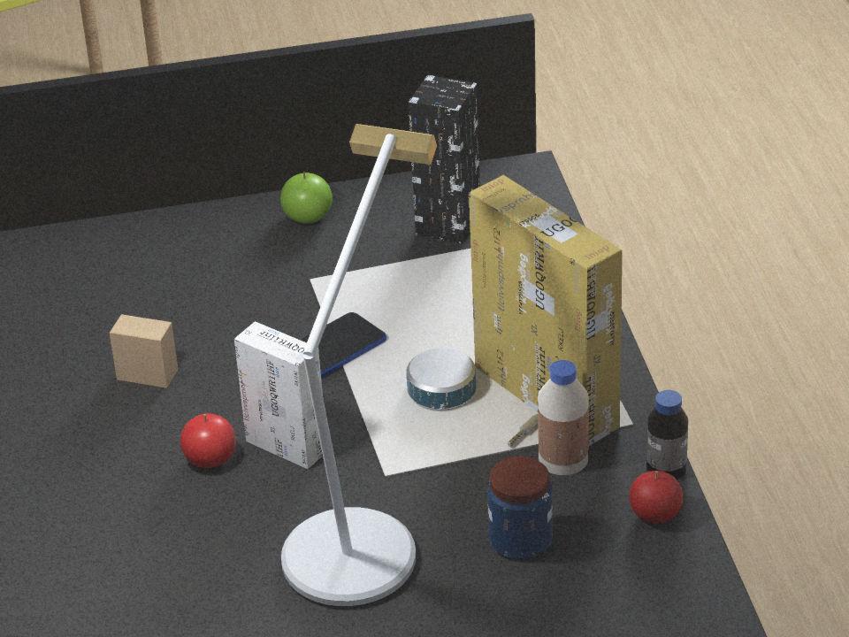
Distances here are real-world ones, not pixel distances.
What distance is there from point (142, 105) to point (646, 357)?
1.165 metres

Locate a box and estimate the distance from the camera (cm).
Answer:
(451, 160), 300.1 cm

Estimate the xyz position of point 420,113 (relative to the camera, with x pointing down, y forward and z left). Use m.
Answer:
(-0.264, 2.974, 0.005)

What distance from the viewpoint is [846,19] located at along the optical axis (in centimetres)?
488.8

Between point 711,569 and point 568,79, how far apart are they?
2.306m

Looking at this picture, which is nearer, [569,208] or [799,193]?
[569,208]

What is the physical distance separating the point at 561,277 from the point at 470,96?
0.440 metres

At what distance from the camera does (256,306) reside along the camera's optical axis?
298.9 centimetres

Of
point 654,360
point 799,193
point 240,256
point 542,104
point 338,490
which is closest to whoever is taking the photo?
point 338,490

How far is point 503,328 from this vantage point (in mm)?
2775

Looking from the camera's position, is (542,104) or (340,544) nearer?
(340,544)

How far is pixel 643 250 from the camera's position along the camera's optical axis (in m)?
4.265

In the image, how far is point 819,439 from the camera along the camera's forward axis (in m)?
3.828

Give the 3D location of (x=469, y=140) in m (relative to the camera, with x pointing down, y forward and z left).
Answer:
(-0.233, 3.014, -0.058)

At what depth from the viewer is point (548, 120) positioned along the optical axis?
15.172ft

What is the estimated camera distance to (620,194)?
4.412 metres

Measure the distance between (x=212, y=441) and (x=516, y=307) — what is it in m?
0.392

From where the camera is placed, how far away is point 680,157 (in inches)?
177.28
